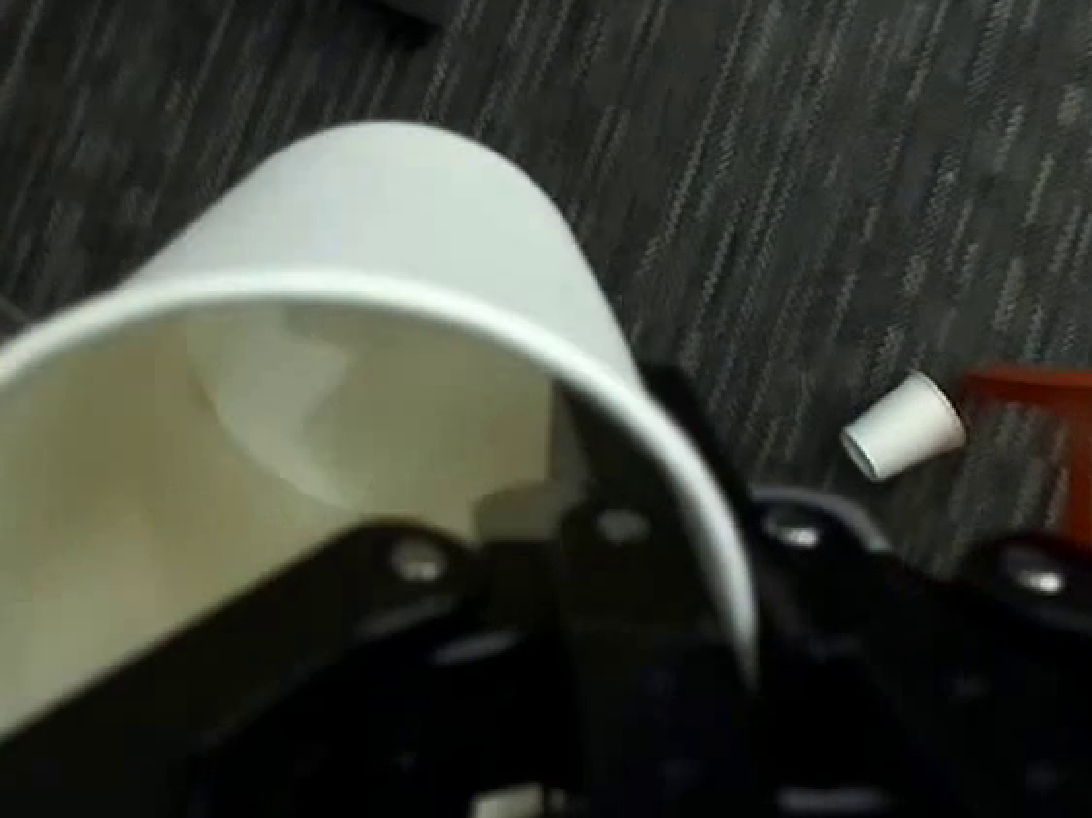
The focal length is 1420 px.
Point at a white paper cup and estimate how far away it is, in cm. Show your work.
Pixel: (904, 430)
Endpoints: (861, 468), (946, 400)
Size in pixels = √((946 - 861)² + (468 - 400)²) = 109 px
True size ≈ 10.7 cm
Distance = focal length · true size / size in pixels = 1420 · 10.7 / 109 = 139.4 cm
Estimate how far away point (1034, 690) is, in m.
0.10
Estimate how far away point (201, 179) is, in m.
1.39
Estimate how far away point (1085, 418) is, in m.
1.26
